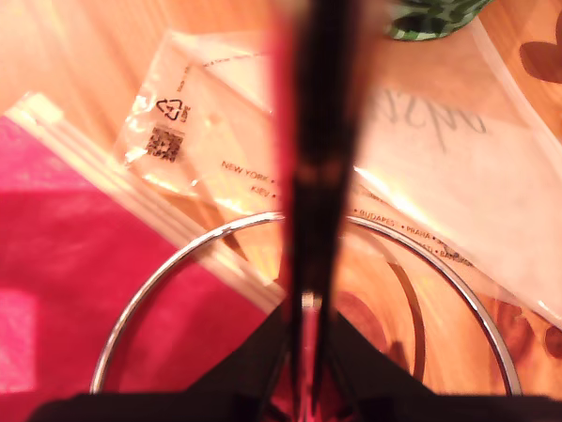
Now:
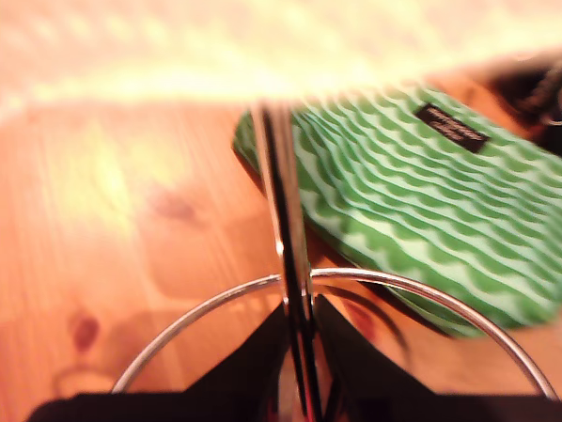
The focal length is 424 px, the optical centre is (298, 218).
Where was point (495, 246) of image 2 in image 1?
out of view
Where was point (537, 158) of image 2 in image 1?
out of view
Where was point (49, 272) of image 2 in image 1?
out of view
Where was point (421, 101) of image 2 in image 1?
out of view
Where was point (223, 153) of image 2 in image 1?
out of view
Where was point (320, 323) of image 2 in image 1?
on the gripper
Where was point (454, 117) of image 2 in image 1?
out of view
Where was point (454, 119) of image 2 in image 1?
out of view
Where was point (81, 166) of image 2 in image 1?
out of view
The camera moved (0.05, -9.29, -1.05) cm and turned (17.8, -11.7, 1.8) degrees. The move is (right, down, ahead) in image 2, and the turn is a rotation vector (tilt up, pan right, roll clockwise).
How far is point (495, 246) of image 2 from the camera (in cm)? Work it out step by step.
Match in image 1: out of view, so can't triangulate
Depth by eye ≈ 21.5 cm
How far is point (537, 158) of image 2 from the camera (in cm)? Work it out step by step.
Match in image 1: out of view, so can't triangulate
Depth by eye ≈ 27.9 cm
